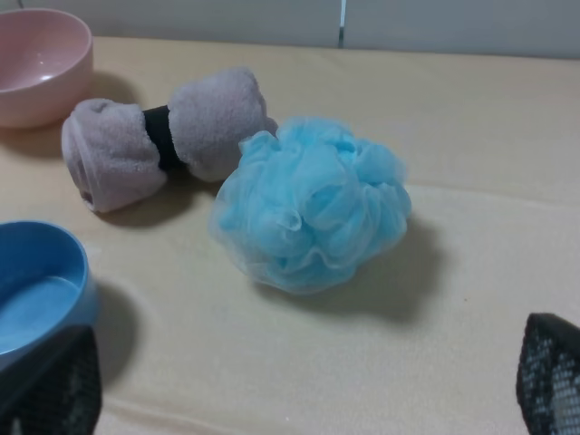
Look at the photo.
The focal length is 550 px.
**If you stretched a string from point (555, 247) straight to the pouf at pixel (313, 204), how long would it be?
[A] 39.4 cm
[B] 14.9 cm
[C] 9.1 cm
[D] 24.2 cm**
[D] 24.2 cm

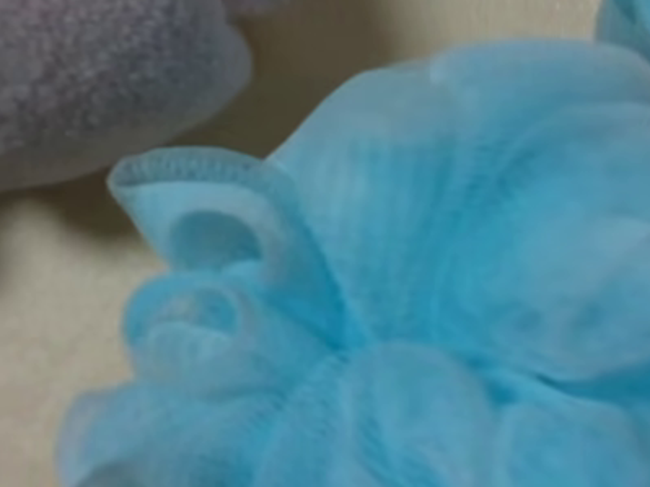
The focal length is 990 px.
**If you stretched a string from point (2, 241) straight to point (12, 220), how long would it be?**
0.6 cm

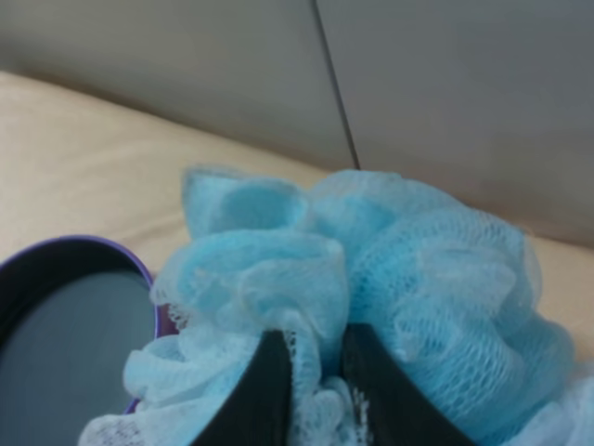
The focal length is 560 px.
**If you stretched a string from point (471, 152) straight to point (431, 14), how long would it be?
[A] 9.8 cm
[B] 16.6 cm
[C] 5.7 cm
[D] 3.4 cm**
[A] 9.8 cm

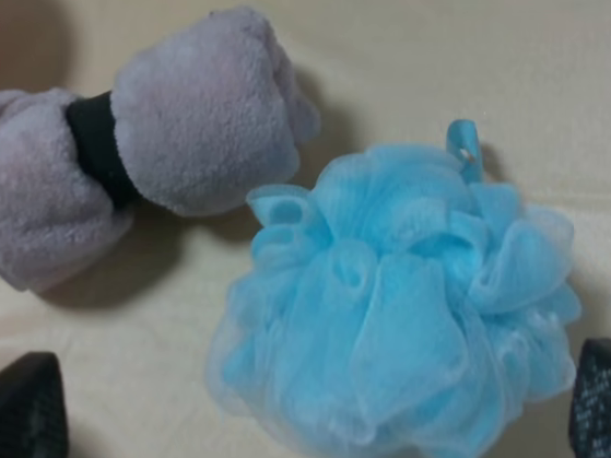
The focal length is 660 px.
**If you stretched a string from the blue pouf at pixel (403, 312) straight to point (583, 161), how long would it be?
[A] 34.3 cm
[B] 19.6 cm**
[B] 19.6 cm

